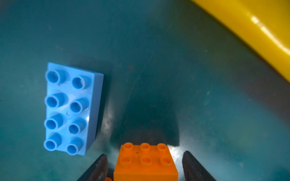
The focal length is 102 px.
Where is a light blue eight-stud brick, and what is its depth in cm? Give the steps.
Location: (69, 109)
Opposite edges: (63, 151), (75, 68)
Span in pixels = sqrt((75 - 63)^2 + (151 - 68)^2) = 84 px
Actual span: about 6.5 cm
Depth = focal length * actual span / span in pixels = 102 * 6.5 / 84 = 7.9 cm
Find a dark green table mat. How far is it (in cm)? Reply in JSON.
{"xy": [172, 78], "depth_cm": 9.2}
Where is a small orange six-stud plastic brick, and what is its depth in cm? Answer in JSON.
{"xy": [145, 161], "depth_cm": 8.3}
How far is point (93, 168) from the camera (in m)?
0.074
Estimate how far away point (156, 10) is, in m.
0.081
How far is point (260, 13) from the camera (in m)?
0.050
